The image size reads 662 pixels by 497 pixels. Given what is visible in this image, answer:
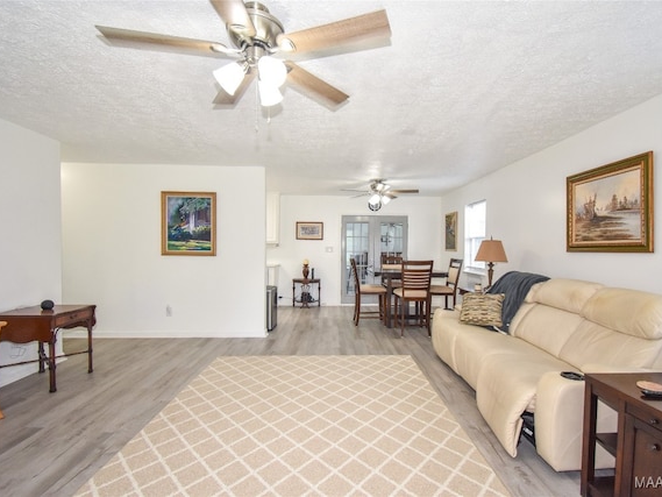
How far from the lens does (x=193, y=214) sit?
4.53 meters

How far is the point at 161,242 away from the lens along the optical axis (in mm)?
4527

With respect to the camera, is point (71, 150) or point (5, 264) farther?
point (71, 150)

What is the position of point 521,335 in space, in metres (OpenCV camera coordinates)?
(1.81, 0.82, 3.01)

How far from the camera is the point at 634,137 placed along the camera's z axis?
2.45m

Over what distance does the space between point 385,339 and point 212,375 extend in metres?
2.32

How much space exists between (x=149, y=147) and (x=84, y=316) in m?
1.91

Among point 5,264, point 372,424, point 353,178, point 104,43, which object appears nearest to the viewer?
point 104,43

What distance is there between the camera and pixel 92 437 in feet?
7.25

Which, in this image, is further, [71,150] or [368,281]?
[368,281]

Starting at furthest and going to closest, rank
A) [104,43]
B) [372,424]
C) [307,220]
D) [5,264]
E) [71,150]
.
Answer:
[307,220] → [71,150] → [5,264] → [372,424] → [104,43]

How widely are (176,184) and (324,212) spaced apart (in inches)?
126

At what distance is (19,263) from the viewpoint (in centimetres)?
315

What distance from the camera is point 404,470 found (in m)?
1.85

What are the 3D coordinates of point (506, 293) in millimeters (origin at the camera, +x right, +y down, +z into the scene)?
(1907, 491, 3453)

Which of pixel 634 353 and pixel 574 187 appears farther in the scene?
pixel 574 187

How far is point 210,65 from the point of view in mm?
1980

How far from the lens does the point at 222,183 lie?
14.9 feet

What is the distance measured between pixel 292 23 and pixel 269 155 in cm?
242

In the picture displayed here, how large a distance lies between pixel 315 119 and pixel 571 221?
8.66ft

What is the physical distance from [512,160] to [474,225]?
5.58 feet

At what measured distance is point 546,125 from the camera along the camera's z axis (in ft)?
9.24

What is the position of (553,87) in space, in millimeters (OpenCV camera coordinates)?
(1497, -1080, 2137)
